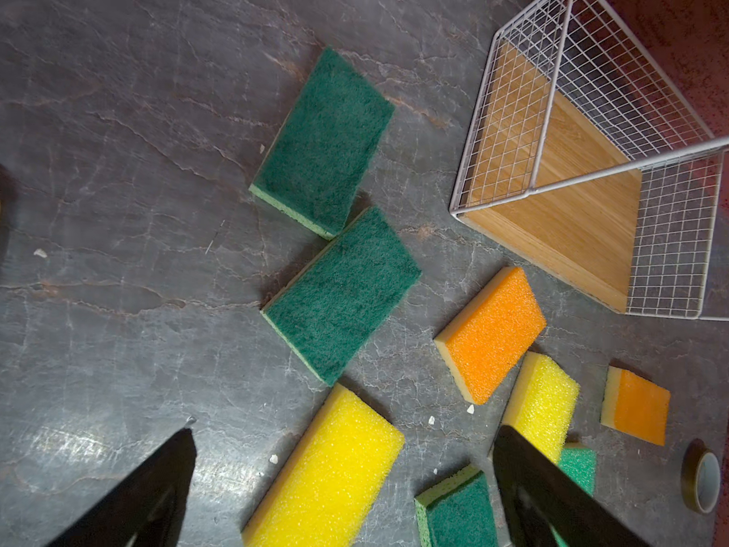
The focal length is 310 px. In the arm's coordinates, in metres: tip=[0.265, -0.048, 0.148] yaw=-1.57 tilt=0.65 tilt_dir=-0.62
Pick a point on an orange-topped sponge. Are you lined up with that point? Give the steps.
Orange-topped sponge: pixel (493, 330)
Where the gripper would land if lowered vertically: (258, 353)
Gap right in the image ≈ 0.212 m
Gap up in the image ≈ 0.006 m
Image right, in the arm's axes = (cos(yaw), sin(yaw)) = (cos(-1.57), sin(-1.57)) = (0.001, -1.000)
Image up, in the arm's axes = (-sin(yaw), cos(yaw)) = (1.000, 0.001)
Move = gap right × image right + gap up × image up = 0.212 × (0.001, -1.000) + 0.006 × (1.000, 0.001) = (0.006, -0.212) m
New position = tip + move = (0.265, -0.048) + (0.006, -0.212) = (0.271, -0.260) m
Distance to move = √(0.006² + (-0.212)²) = 0.212 m
Lined up (within 0.02 m)? 0.212 ≥ 0.02, so no
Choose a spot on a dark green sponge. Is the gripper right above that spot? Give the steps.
Dark green sponge: pixel (454, 509)
Where the gripper would land if lowered vertically: (258, 353)
Gap right in the image ≈ 0.162 m
Gap up in the image ≈ -0.135 m
Image right, in the arm's axes = (cos(yaw), sin(yaw)) = (cos(-1.57), sin(-1.57)) = (0.001, -1.000)
Image up, in the arm's axes = (-sin(yaw), cos(yaw)) = (1.000, 0.001)
Move = gap right × image right + gap up × image up = 0.162 × (0.001, -1.000) + (-0.135) × (1.000, 0.001) = (-0.135, -0.162) m
New position = tip + move = (0.265, -0.048) + (-0.135, -0.162) = (0.130, -0.210) m
Distance to move = √((-0.135)² + (-0.162)²) = 0.211 m
Lined up (within 0.02 m)? 0.211 ≥ 0.02, so no
